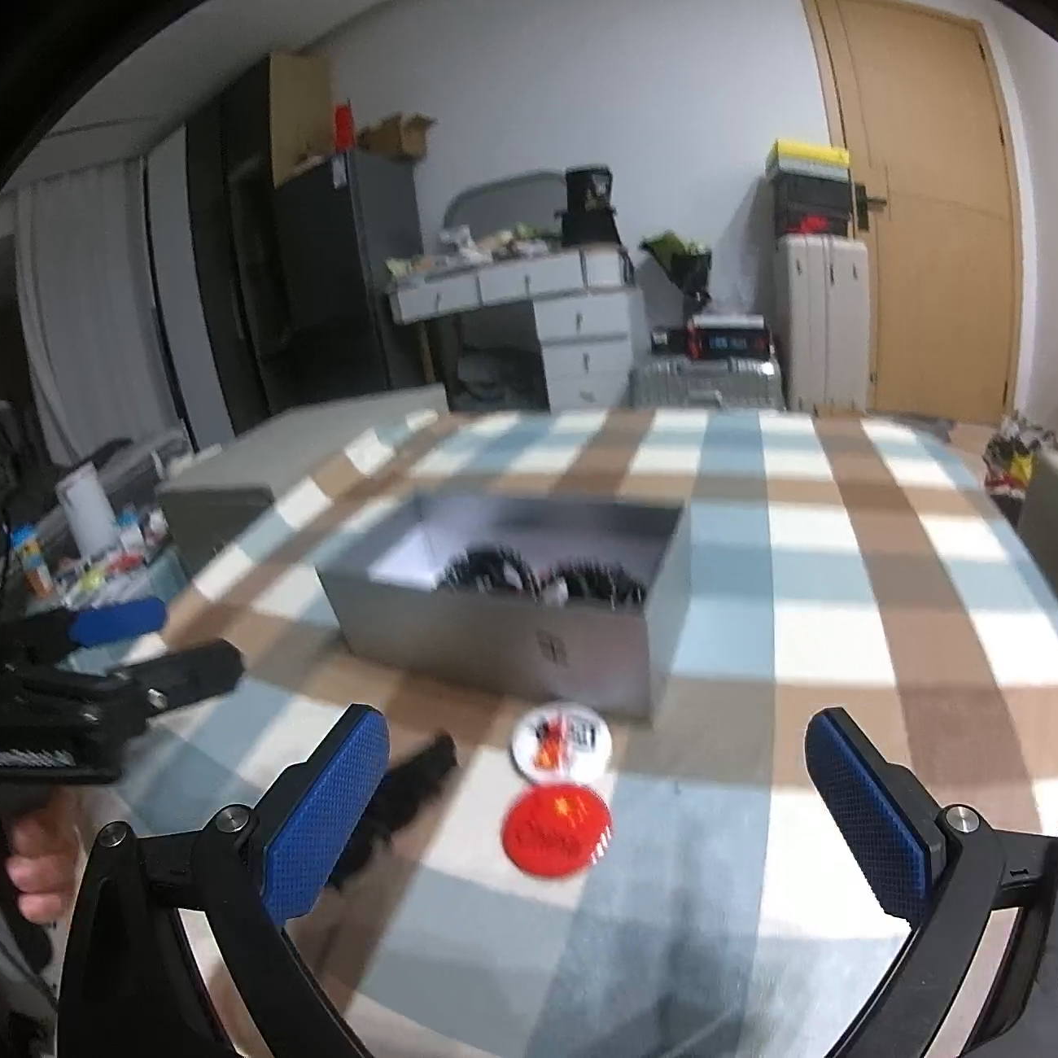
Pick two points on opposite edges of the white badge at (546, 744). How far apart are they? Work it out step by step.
Real size ≈ 4.4 cm
Opposite edges: (509, 744), (612, 744)
Size in pixels = 612 − 509 = 103 px
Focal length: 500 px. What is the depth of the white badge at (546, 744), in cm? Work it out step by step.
Depth = focal length × real size ÷ size in pixels = 500 × 4.4 ÷ 103 = 21.4 cm
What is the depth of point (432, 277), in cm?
161.9
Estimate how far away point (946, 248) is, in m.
1.428
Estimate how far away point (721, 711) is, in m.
0.217
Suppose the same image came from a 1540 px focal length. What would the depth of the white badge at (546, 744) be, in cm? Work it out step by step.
Depth = focal length × real size ÷ size in pixels = 1540 × 4.4 ÷ 103 = 65.8 cm
